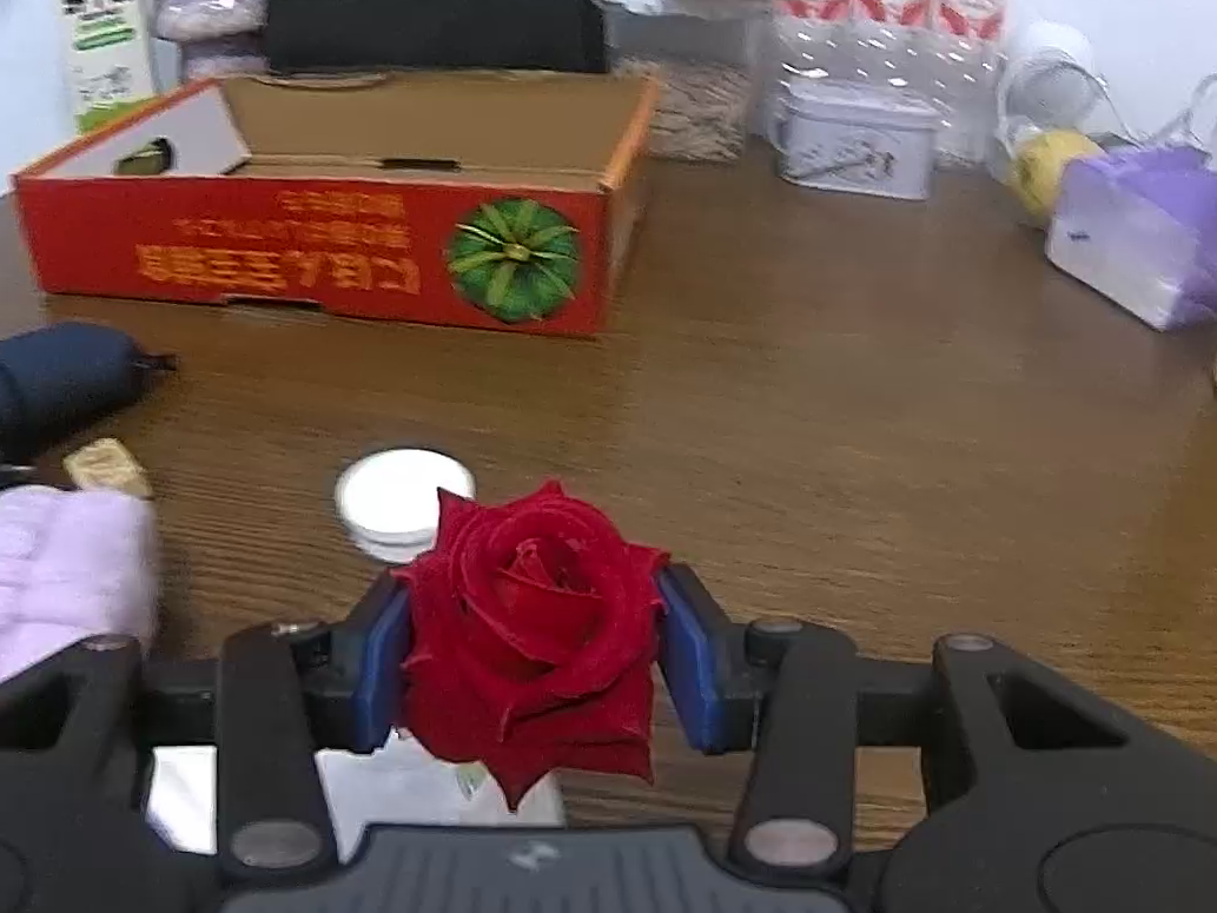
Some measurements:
the red box located at (420,197) / the green fruit located at (511,260) distance: 4.8 centimetres.
the green fruit located at (511,260)_width: 5.7 centimetres.
